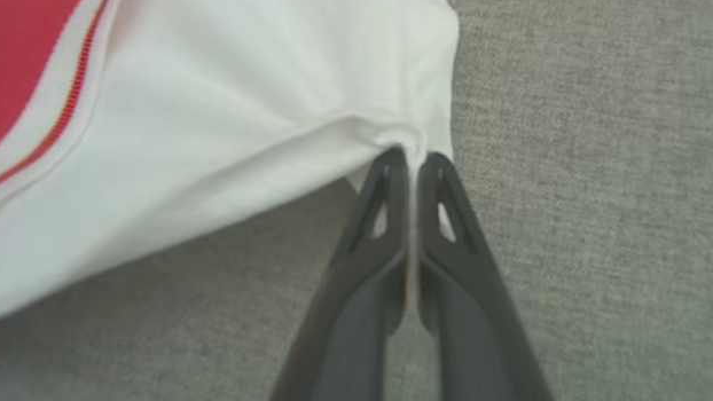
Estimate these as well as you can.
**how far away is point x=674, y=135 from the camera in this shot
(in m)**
About 0.12 metres.

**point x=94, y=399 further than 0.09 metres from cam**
Yes.

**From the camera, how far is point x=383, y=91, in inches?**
About 5 inches.

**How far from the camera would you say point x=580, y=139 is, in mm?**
About 125 millimetres.

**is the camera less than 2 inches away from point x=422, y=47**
No.

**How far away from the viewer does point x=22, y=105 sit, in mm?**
About 136 millimetres.

